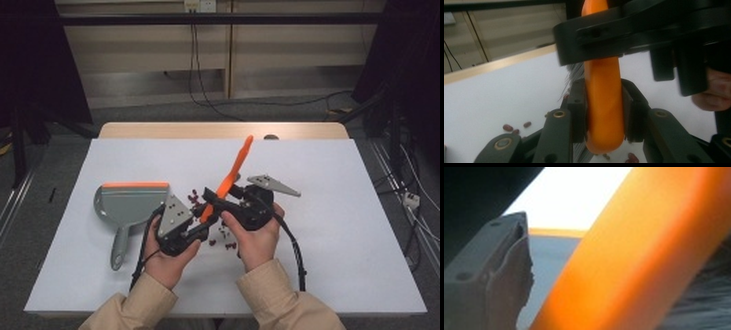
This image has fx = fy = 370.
What's the range from the camera to the handle @ [671, 231] (centimetres)? Round it. Answer in JSON. Answer: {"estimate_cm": 7}
Is the separation between the spot at [720, 270] and the camera under 20 centimeters? Answer in JSON. Answer: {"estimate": true}
So how far away from us is the spot at [483, 297] in this picture (centimetres)? Round it. Answer in JSON. Answer: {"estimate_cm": 7}
From the handle @ [671, 231], how far is the spot at [673, 320] (centimetres)? Round it. Answer in JSON. Answer: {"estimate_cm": 3}
For my depth test, please say which of the spot at [721, 218] and the spot at [673, 320] is the farther object. Answer in JSON. Answer: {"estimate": "spot at [673, 320]"}
